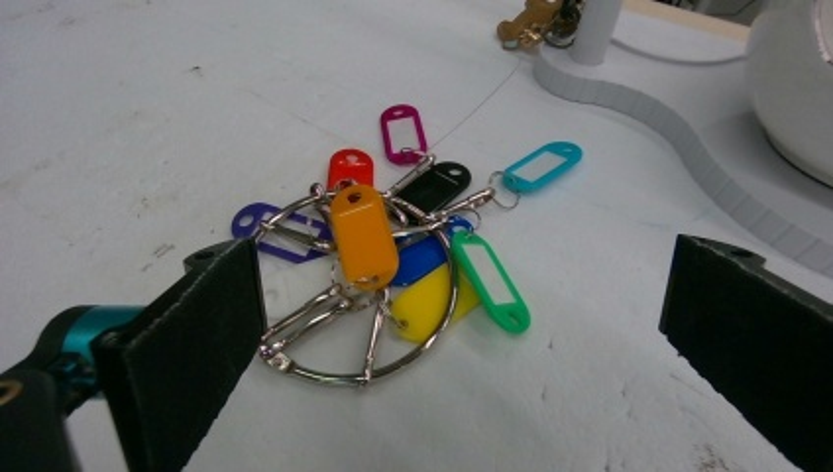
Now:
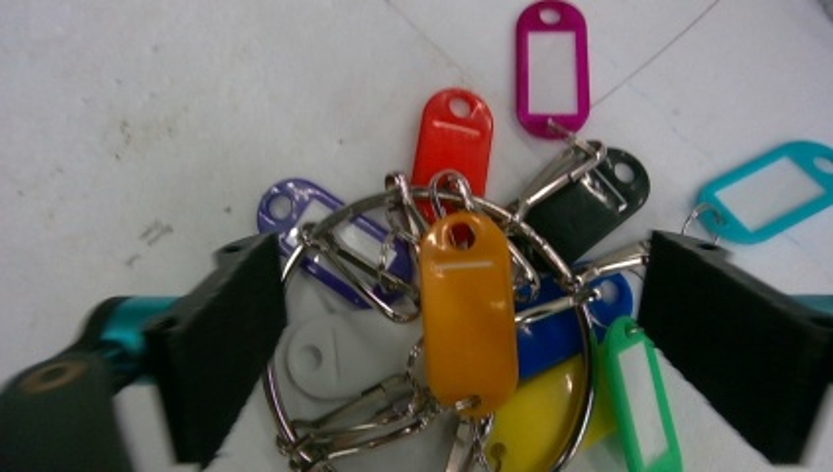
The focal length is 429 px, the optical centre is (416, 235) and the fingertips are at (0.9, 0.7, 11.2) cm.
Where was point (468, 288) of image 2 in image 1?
[360, 219]
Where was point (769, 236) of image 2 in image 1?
[544, 184]
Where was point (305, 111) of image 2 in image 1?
[259, 175]
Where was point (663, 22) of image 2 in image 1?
[463, 107]
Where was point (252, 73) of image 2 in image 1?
[225, 164]
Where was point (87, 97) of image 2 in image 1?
[121, 190]
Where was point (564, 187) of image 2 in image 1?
[417, 178]
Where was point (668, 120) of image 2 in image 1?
[476, 147]
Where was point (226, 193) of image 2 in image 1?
[211, 222]
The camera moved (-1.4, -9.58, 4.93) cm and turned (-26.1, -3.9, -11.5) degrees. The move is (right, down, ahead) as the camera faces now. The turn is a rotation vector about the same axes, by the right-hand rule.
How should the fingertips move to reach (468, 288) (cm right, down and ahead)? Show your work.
In image 1: (360, 219)
Lens distortion: small
With the camera's turn undone = (360, 219) rotated by (26.1, 3.9, 11.5) degrees = (411, -3)
Parallax in y = -3 − 288 = -291 px
Pixels from centre = -3 − 235 = -238 px
Depth = (focal length × move down − pixels from centre × move ahead) / parallax = (429 × (-9.58) − (-238) × 4.93) / (-291) = (-4109.82 − (-1173.34)) / (-291) = -2936.48 / (-291) = 10.1 cm
Right of the camera = (x − centre x) × depth / focal length = (468 − 416) × 10.1 / 429 = 1.2 cm
Down from the camera = (y − centre y) × depth / focal length = (288 − 235) × 10.1 / 429 = 1.2 cm
From the fingertips = (right, down, depth) − fingertips = (1.2, 1.2, 10.1) − (0.9, 0.7, 11.2) = (0.3, 0.5, -1.1) cm
Would the fingertips close on that exact spot? yes
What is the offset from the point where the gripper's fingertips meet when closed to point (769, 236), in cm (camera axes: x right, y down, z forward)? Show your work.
In image 1: (544, 184)
Lens distortion: small
With the camera's turn undone = (544, 184) rotated by (26.1, 3.9, 11.5) degrees = (633, -7)
Parallax in y = -7 − 236 = -243 px
Pixels from centre = -7 − 235 = -242 px
Depth = (focal length × move down − pixels from centre × move ahead) / parallax = (429 × (-9.58) − (-242) × 4.93) / (-243) = (-4109.82 − (-1193.06)) / (-243) = -2916.76 / (-243) = 12.0 cm
Right of the camera = (x − centre x) × depth / focal length = (769 − 416) × 12.0 / 429 = 9.9 cm
Down from the camera = (y − centre y) × depth / focal length = (236 − 235) × 12.0 / 429 = 0.0 cm
From the fingertips = (right, down, depth) − fingertips = (9.9, 0.0, 12.0) − (0.9, 0.7, 11.2) = (9.0, -0.7, 0.8) cm
Would the fingertips close on that exact spot? no
